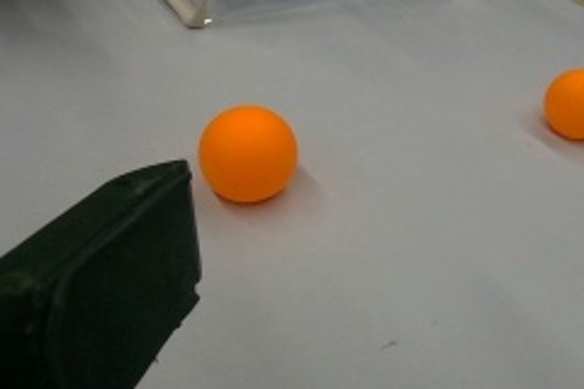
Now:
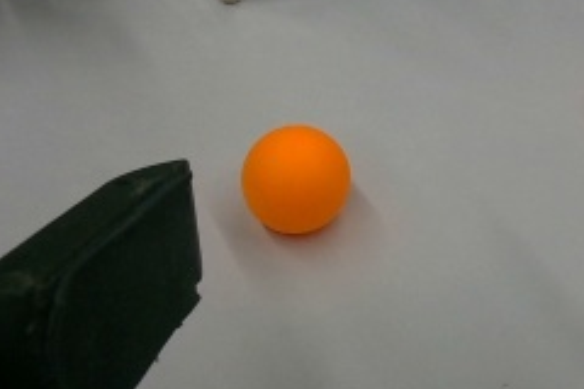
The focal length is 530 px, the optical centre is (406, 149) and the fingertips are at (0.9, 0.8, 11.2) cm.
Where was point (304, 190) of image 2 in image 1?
[254, 158]
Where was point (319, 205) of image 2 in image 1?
[269, 177]
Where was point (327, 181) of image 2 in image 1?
[276, 155]
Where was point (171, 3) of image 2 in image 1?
[140, 28]
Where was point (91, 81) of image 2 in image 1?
[65, 87]
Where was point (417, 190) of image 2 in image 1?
[360, 174]
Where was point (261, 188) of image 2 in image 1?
[216, 157]
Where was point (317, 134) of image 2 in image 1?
[268, 114]
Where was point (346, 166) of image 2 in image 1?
[294, 142]
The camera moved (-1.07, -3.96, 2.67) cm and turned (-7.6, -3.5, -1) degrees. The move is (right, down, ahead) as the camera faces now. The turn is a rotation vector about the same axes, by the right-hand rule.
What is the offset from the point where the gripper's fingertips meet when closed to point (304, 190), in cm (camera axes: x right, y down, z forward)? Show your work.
Same point in image 1: (254, 158)
Lens distortion: small
With the camera's turn undone = (254, 158) rotated by (7.6, 3.5, 1) degrees = (288, 85)
Parallax in y = 85 - 190 = -105 px
Pixels from centre = 85 - 149 = -64 px
Depth = (focal length · move down - pixels from centre · move ahead) / parallax = (530 · (-3.96) - (-64) · 2.67) / (-105) = (-2098.8 - (-170.88)) / (-105) = -1927.92 / (-105) = 18.4 cm
Right of the camera = (x - centre x) · depth / focal length = (304 - 406) · 18.4 / 530 = -3.5 cm
Down from the camera = (y - centre y) · depth / focal length = (190 - 149) · 18.4 / 530 = 1.4 cm
Offset = (right, down, depth) - fingertips = (-3.5, 1.4, 18.4) - (0.9, 0.8, 11.2) = (-4.4, 0.6, 7.2) cm
Between the fingers? no
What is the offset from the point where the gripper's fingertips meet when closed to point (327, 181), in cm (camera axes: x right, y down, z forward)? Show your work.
Same point in image 1: (276, 155)
Lens distortion: small
With the camera's turn undone = (276, 155) rotated by (7.6, 3.5, 1) degrees = (310, 83)
Parallax in y = 83 - 181 = -98 px
Pixels from centre = 83 - 149 = -66 px
Depth = (focal length · move down - pixels from centre · move ahead) / parallax = (530 · (-3.96) - (-66) · 2.67) / (-98) = (-2098.8 - (-176.22)) / (-98) = -1922.58 / (-98) = 19.6 cm
Right of the camera = (x - centre x) · depth / focal length = (327 - 406) · 19.6 / 530 = -2.9 cm
Down from the camera = (y - centre y) · depth / focal length = (181 - 149) · 19.6 / 530 = 1.2 cm
Offset = (right, down, depth) - fingertips = (-2.9, 1.2, 19.6) - (0.9, 0.8, 11.2) = (-3.8, 0.4, 8.4) cm
Between the fingers? no
